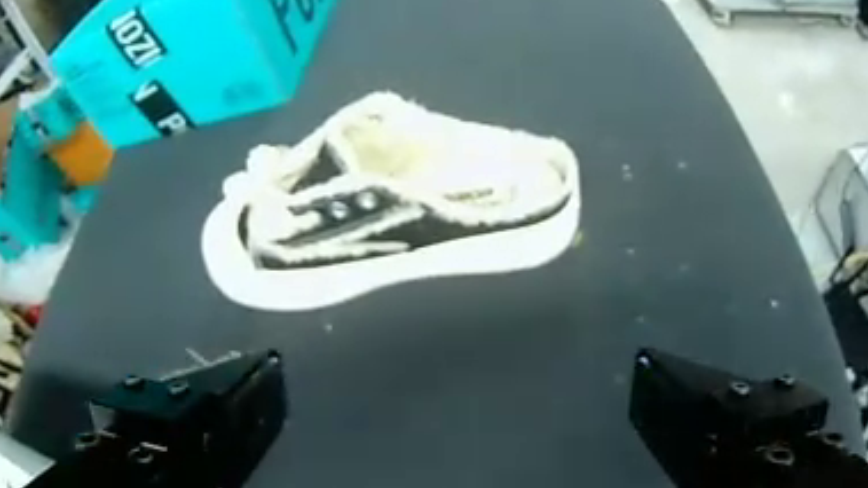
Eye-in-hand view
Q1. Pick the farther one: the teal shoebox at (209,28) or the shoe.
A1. The teal shoebox

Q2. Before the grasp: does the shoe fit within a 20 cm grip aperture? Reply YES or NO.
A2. YES

